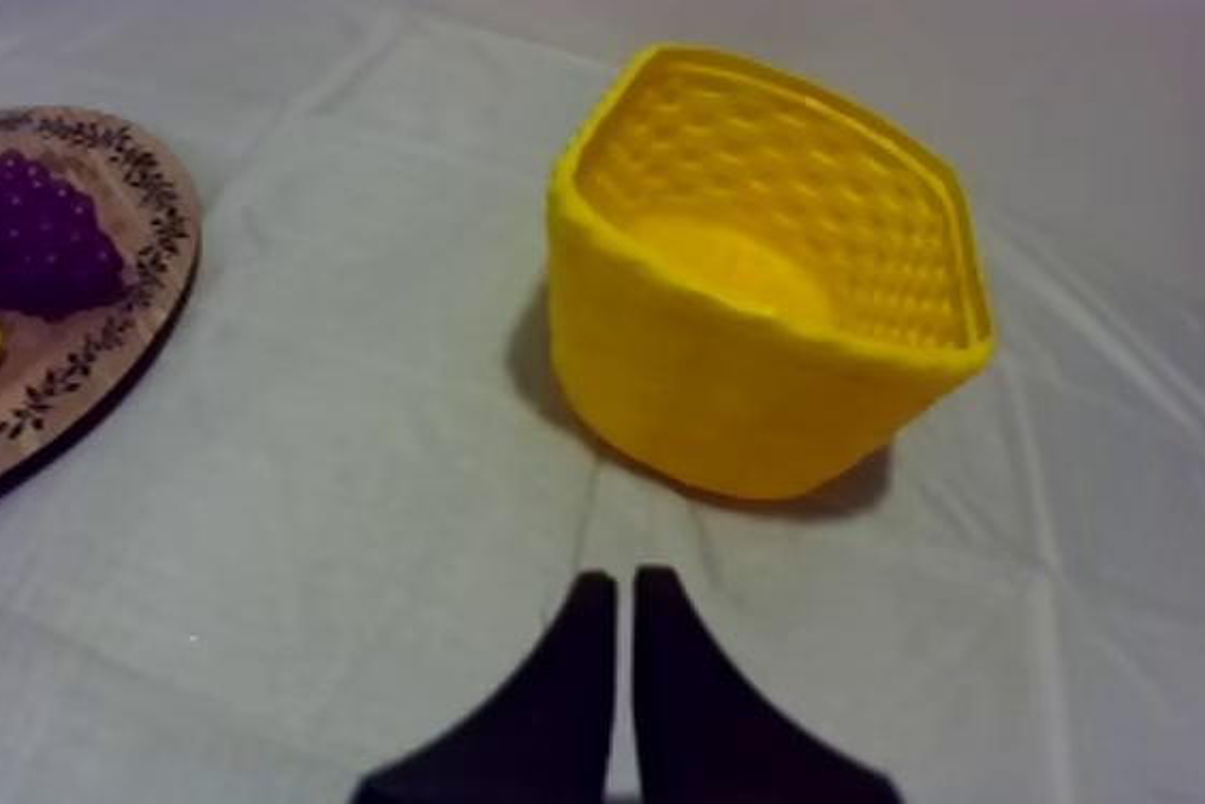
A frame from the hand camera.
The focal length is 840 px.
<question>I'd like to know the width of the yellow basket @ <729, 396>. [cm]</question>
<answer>16.1 centimeters</answer>
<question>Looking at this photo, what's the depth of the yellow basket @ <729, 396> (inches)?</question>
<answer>11.5 inches</answer>
